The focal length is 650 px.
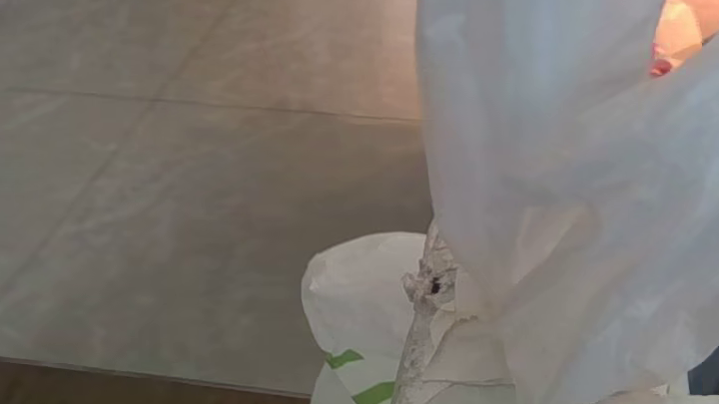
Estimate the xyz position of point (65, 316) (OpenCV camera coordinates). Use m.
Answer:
(-0.409, 0.164, 0.967)

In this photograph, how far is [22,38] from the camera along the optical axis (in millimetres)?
1597

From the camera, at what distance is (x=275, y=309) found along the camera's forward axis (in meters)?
0.94

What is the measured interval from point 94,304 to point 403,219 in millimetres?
470

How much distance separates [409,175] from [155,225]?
42.4 cm

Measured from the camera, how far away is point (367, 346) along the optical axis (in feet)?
0.71

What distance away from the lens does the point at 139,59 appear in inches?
59.09

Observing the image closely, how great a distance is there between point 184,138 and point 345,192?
1.135 feet

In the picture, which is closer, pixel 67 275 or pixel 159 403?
pixel 159 403

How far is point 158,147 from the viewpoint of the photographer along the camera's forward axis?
125.3 cm

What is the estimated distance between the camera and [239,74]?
56.24 inches

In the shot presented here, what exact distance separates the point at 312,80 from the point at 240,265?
52.7 cm

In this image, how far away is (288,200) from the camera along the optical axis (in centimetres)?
111.6

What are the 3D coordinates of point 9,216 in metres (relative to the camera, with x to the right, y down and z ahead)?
(-0.559, 0.027, 1.134)

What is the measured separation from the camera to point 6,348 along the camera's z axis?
3.058 feet

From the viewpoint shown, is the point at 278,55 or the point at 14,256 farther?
the point at 278,55

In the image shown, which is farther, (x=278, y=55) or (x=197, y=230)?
(x=278, y=55)
